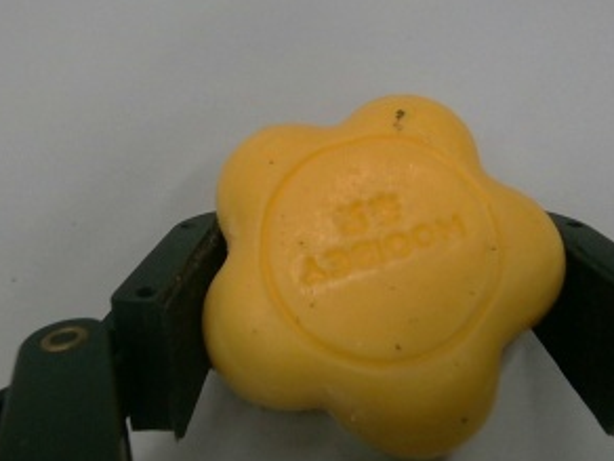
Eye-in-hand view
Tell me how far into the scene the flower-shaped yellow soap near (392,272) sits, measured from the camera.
Roughly 7 centimetres.
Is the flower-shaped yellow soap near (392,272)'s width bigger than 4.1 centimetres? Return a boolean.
True
